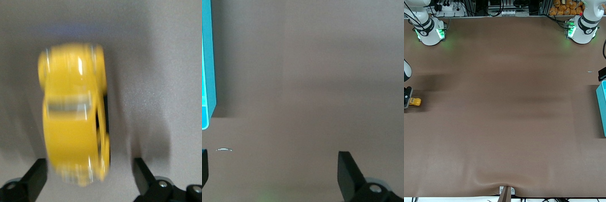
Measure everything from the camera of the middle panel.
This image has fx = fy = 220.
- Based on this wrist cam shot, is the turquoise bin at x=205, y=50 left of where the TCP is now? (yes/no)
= Yes
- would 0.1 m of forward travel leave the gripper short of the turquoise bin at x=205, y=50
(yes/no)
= Yes
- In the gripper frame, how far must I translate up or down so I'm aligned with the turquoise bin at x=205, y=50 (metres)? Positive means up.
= 0.099
